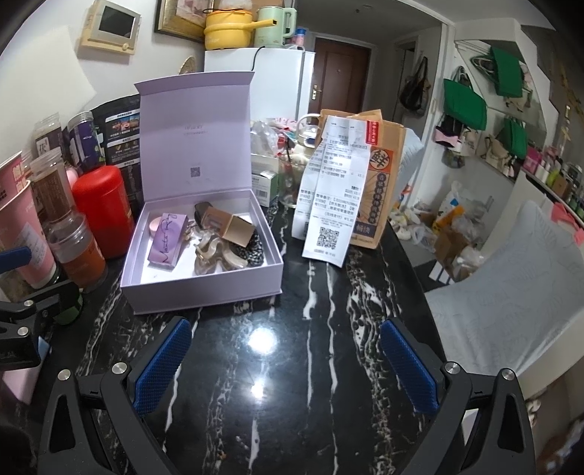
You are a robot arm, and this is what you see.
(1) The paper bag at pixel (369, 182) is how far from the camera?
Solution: 0.358 m
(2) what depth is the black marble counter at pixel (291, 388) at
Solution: 0.218 m
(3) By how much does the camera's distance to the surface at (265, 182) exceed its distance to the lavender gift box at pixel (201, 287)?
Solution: 0.211 m
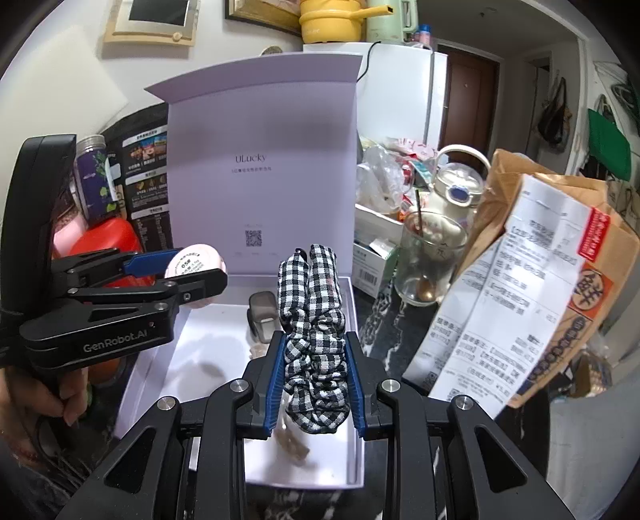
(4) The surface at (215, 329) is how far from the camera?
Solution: 0.291 m
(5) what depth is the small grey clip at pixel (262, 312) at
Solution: 0.259 m
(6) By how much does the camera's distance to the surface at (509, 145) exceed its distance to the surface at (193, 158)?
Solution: 1.782 m
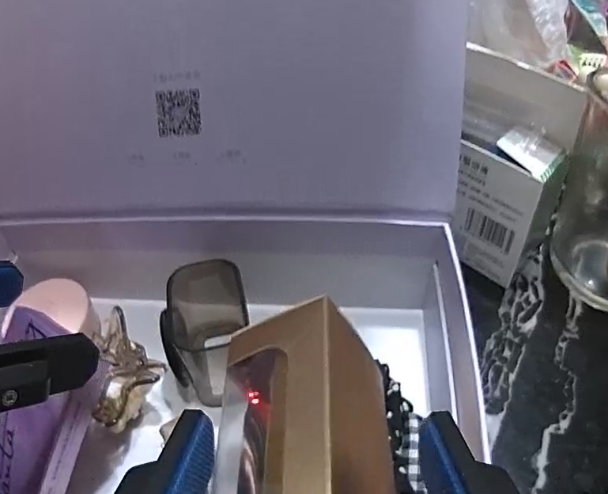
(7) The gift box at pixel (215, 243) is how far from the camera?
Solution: 0.211 m
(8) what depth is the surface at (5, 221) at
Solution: 0.214 m
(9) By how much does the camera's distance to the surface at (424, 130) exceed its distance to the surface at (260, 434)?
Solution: 0.060 m
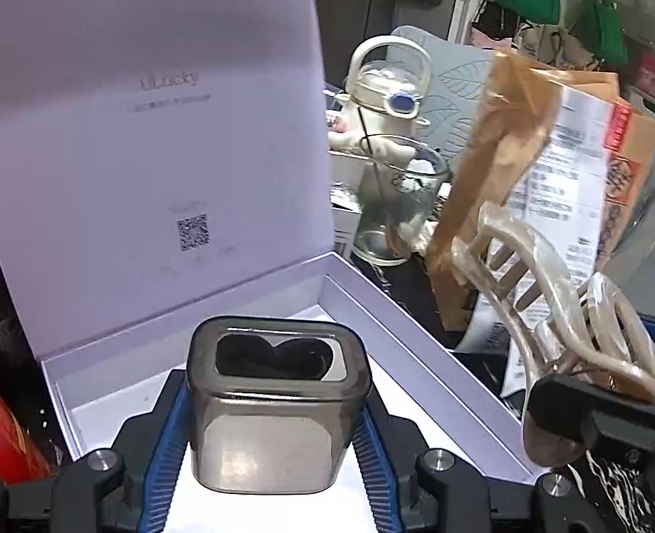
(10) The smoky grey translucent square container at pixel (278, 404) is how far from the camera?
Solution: 0.086 m
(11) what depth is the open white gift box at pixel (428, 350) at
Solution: 0.268 m
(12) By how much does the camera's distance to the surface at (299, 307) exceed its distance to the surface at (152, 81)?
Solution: 0.136 m
